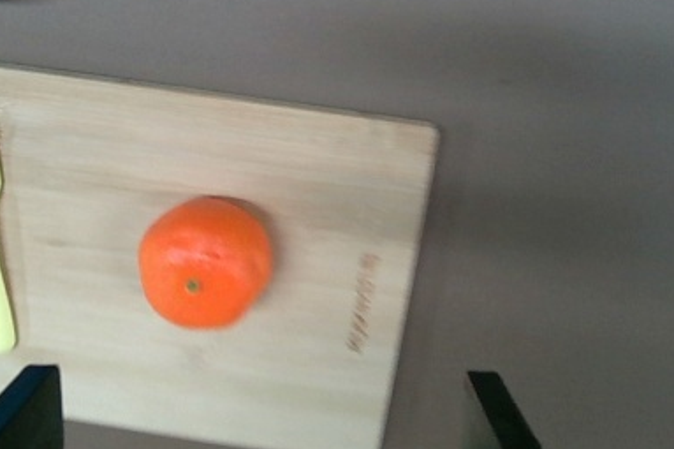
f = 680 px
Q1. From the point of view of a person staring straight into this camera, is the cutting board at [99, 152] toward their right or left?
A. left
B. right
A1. B.

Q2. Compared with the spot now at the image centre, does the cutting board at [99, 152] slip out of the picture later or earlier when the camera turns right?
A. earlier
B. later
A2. A.

